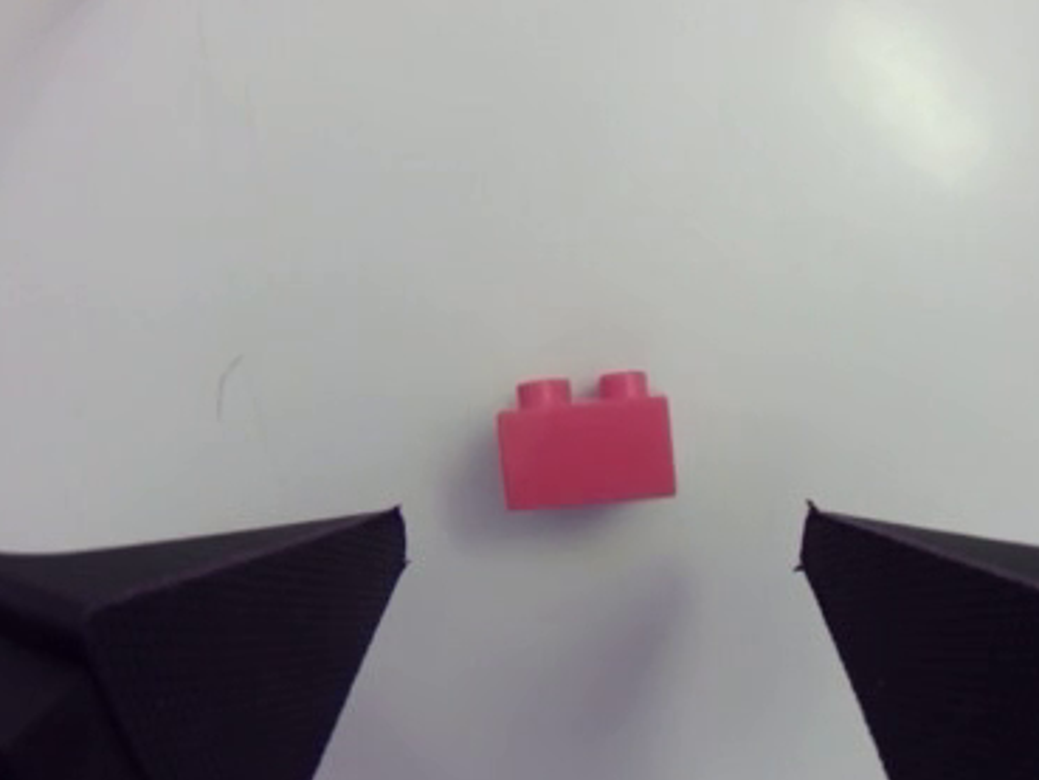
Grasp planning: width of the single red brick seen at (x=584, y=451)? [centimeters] 2
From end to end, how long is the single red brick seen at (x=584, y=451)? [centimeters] 3
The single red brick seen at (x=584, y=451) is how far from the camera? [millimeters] 113
